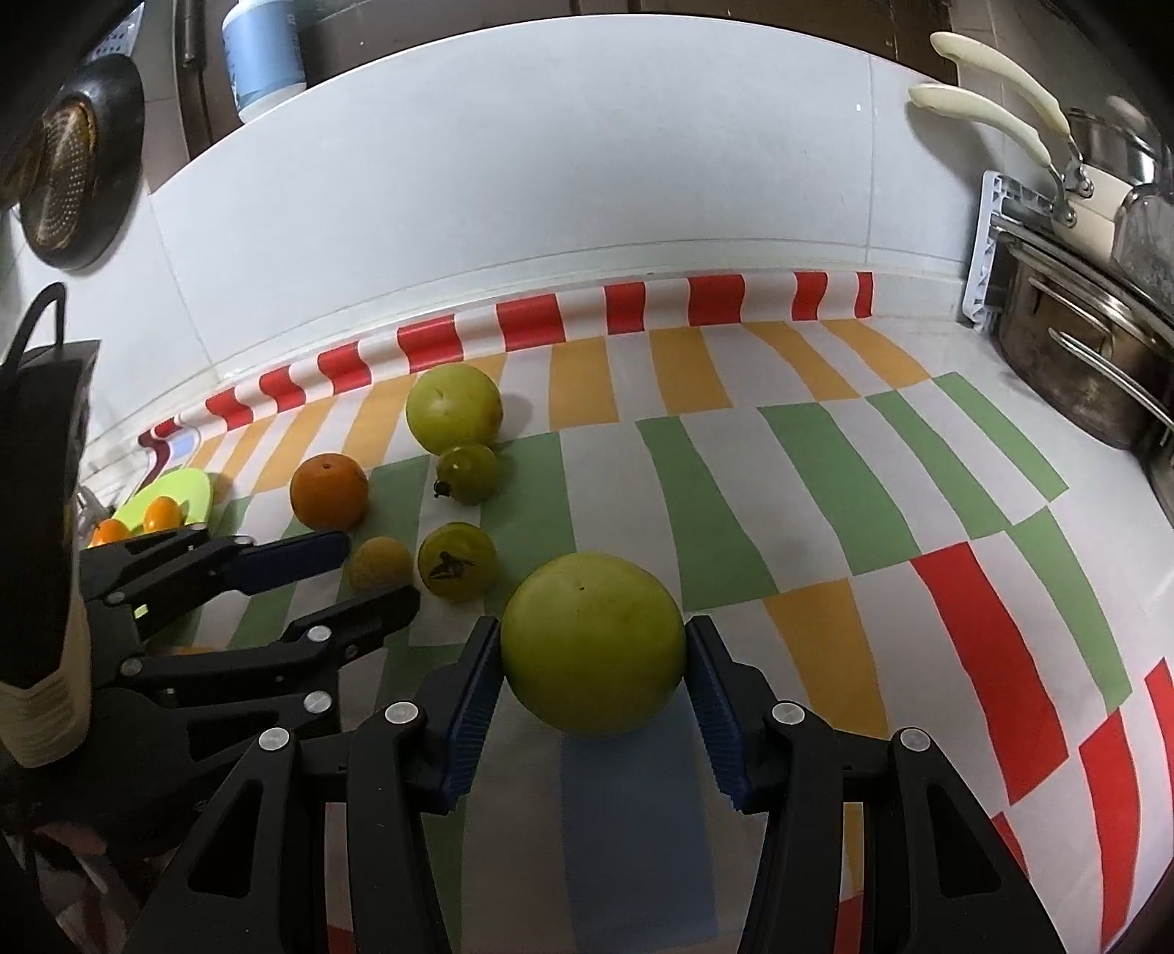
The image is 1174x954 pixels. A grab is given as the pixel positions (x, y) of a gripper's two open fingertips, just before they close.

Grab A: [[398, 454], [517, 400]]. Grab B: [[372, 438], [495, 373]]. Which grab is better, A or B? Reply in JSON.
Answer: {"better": "A", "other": "misses"}

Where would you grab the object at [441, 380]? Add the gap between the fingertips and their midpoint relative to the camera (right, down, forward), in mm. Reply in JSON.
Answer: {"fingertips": [[392, 465], [533, 403]], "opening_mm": 80, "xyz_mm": [-66, -37, 222]}

